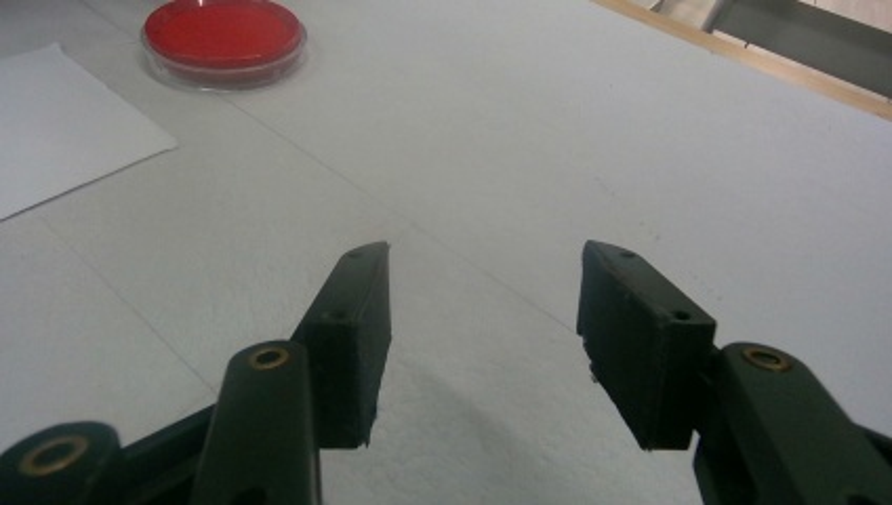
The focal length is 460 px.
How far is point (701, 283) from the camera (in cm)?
18.8
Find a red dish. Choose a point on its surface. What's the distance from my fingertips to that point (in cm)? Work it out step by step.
Where the fingertips would meet: at (481, 278), depth ~ 11.2 cm
Red dish: at (224, 32), depth ~ 23.7 cm
Ahead = object depth - fingertip depth = 23.7 - 11.2 = 12.5 cm
Right of the fingertips ~ -12.4 cm
Down from the fingertips ~ -12.1 cm
Distance = sqrt(ahead**2 + right**2 + down**2) = sqrt(12.5**2 + (-12.4)**2 + (-12.1)**2) = 21.4 cm
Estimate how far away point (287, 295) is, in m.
0.157
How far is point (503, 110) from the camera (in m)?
0.250
